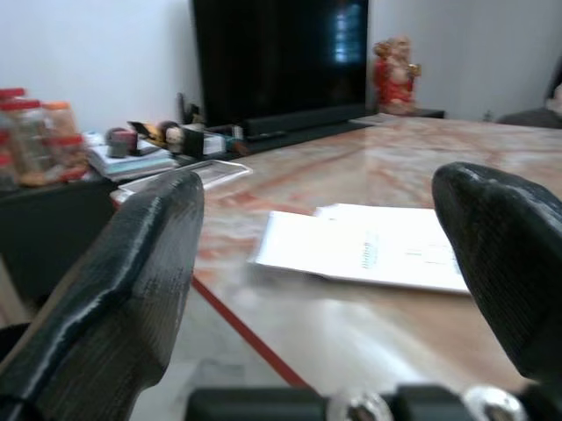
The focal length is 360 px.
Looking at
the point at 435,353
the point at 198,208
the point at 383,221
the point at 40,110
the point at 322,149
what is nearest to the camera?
the point at 198,208

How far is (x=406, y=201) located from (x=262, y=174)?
24.7 centimetres

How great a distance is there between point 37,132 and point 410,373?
1.250 m

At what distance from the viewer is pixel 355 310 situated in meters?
0.262

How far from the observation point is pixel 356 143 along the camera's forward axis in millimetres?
790

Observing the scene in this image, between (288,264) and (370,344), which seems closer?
(370,344)

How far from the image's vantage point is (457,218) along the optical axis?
87 millimetres

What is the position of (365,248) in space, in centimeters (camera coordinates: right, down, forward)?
(7.3, 3.8, 30.4)

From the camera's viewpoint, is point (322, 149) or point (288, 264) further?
point (322, 149)

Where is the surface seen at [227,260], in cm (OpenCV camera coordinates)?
(-5.1, 5.4, 34.3)

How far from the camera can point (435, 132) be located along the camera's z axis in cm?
85.1

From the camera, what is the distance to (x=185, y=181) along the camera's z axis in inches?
3.40

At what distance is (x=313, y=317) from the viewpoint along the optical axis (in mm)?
258

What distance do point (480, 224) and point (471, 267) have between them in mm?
12

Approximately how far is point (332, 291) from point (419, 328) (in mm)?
70

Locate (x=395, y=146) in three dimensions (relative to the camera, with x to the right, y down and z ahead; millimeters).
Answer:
(242, -123, 749)

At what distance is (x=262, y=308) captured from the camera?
27.0 cm

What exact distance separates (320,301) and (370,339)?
5.0 centimetres

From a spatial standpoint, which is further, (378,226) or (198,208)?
(378,226)

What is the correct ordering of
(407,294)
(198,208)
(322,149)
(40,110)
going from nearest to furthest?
(198,208) → (407,294) → (322,149) → (40,110)

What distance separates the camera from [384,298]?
0.891ft

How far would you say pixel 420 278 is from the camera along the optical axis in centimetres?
27.4

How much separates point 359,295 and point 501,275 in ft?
0.700
